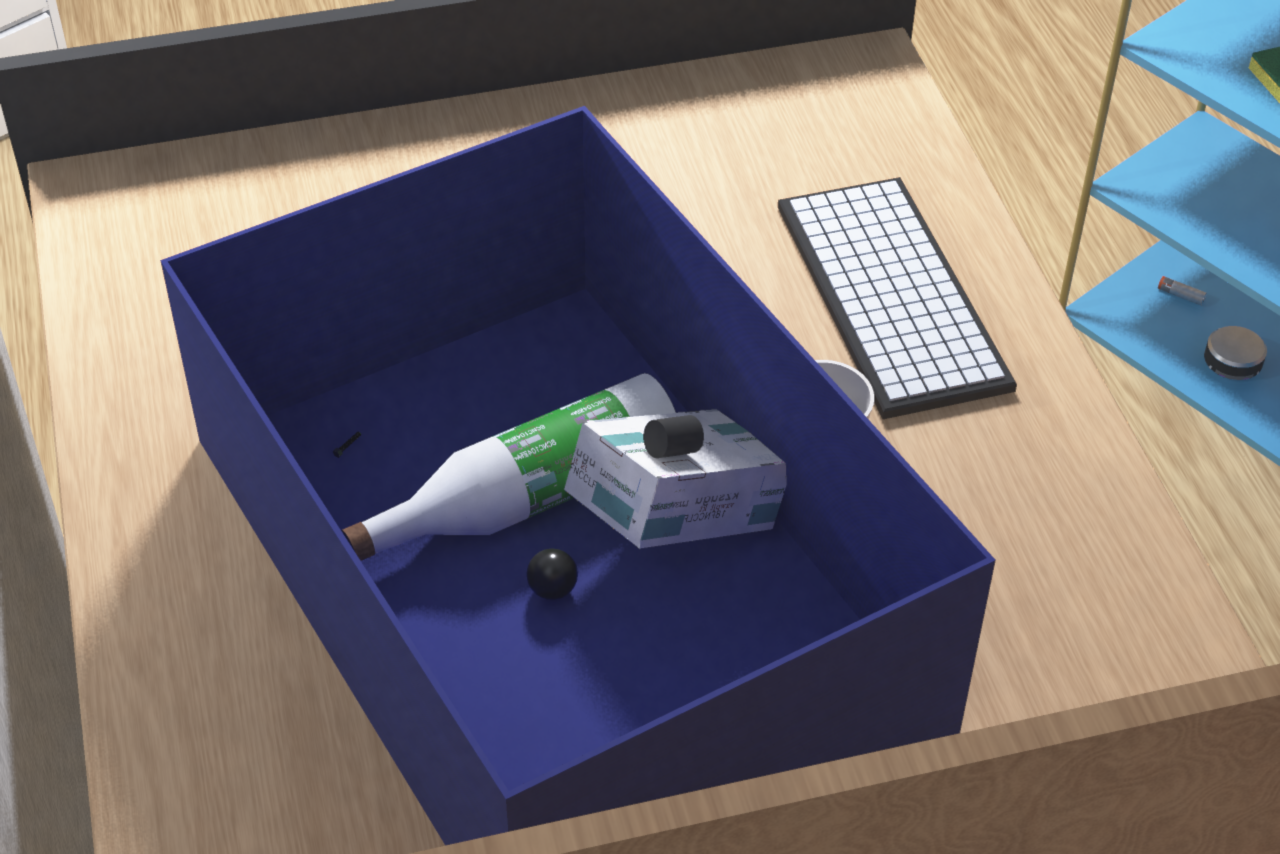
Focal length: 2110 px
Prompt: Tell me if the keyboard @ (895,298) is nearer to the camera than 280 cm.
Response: Yes

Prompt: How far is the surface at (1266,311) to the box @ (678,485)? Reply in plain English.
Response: That's roughly 175 cm.

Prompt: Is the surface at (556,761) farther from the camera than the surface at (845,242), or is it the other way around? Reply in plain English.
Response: Looks like the surface at (845,242).

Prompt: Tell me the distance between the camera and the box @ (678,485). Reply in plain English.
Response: About 170 cm.

